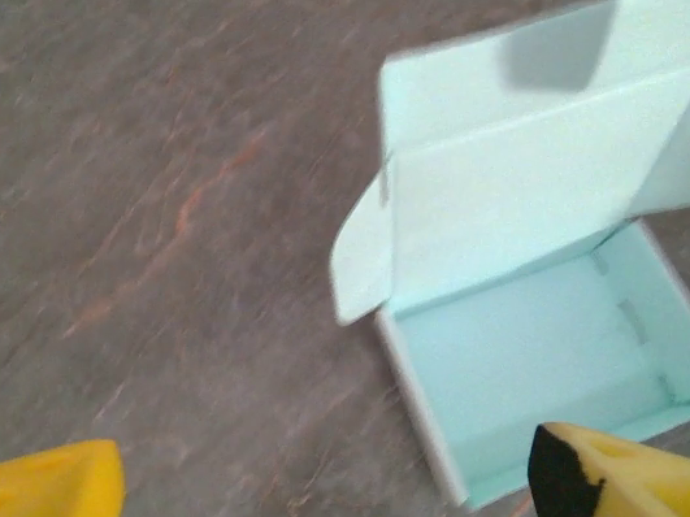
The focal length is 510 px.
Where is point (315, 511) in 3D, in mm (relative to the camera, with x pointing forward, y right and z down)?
(272, -16, 135)

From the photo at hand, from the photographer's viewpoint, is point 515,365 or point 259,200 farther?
point 259,200

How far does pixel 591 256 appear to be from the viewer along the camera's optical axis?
32.6 cm

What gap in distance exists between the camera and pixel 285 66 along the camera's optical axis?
0.37 meters

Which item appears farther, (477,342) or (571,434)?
(477,342)

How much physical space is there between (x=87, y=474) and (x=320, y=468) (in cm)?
21.7

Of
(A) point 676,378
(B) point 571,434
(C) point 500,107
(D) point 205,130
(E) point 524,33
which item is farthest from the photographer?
(D) point 205,130

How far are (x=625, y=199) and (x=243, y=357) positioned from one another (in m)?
0.23

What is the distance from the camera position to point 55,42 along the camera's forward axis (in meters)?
0.37

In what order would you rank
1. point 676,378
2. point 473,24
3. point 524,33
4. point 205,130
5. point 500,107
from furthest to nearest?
point 473,24, point 205,130, point 676,378, point 500,107, point 524,33

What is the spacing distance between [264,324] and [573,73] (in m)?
0.20

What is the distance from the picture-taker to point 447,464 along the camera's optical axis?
0.803ft

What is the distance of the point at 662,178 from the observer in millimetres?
264

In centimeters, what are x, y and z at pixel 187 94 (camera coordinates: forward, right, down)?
(35.7, -11.2, -11.7)

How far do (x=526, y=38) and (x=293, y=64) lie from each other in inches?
9.24

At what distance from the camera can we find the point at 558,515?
8.3cm

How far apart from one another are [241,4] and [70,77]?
0.14m

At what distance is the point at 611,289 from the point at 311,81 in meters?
0.24

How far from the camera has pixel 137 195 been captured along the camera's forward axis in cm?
32.9

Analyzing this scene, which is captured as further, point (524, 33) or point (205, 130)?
point (205, 130)

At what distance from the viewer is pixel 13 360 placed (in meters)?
0.29

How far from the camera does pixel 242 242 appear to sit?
1.053ft

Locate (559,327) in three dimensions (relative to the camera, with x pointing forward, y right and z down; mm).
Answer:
(309, 127, 41)
